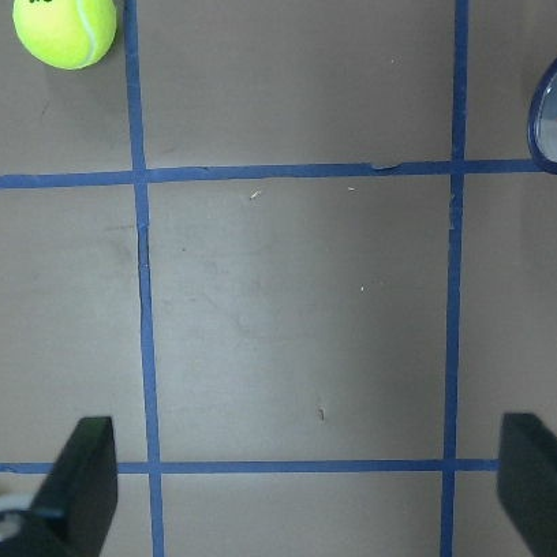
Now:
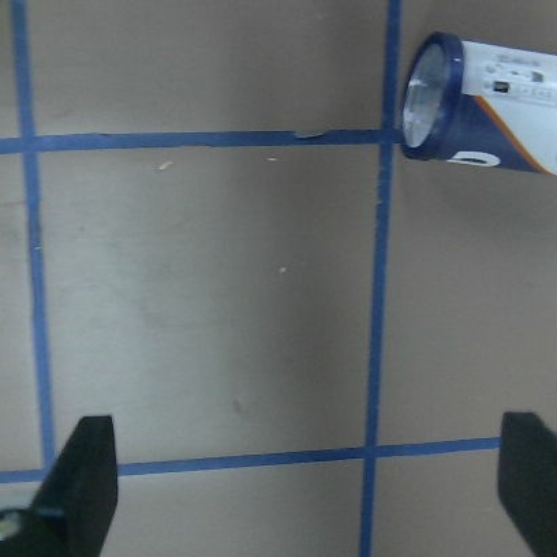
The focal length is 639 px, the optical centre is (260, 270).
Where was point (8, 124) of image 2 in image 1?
[123, 159]
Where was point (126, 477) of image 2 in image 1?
[219, 474]
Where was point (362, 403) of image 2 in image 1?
[440, 416]
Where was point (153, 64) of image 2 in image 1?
[247, 105]
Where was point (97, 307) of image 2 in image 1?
[196, 319]
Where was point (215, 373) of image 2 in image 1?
[300, 382]
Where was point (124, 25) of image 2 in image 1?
[222, 71]
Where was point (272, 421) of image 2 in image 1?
[353, 429]
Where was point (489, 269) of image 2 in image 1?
out of view
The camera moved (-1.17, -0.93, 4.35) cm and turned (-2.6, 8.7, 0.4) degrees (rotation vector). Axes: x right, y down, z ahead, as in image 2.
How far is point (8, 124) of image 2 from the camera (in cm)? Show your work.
Same point in image 1: (123, 159)
Lens distortion: small
Corrected for the turn = (123, 159) rotated by (2.6, -8.7, -0.4) degrees = (14, 124)
Disparity in x = 14 - 8 = 6 px, too small to triangulate
Depth ≈ 41.2 cm
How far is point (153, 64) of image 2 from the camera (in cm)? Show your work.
Same point in image 1: (247, 105)
Lens distortion: small
Corrected for the turn = (247, 105) rotated by (2.6, -8.7, -0.4) degrees = (147, 71)
Disparity in y = 71 - 64 = 7 px, too small to triangulate
Depth ≈ 41.3 cm
